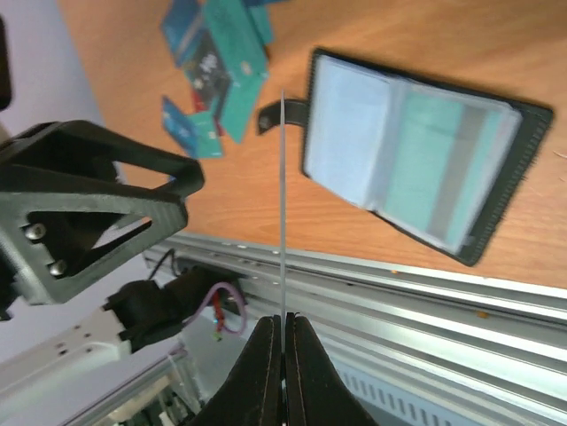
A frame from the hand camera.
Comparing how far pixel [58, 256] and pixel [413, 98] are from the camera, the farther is pixel [413, 98].
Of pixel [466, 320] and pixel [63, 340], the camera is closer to pixel [466, 320].
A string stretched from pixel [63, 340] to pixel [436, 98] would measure 474 mm.
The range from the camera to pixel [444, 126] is 198 mm.
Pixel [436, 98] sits 195 mm from the camera.
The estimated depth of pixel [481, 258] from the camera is 220 mm.
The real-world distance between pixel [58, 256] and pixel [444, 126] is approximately 212 mm.
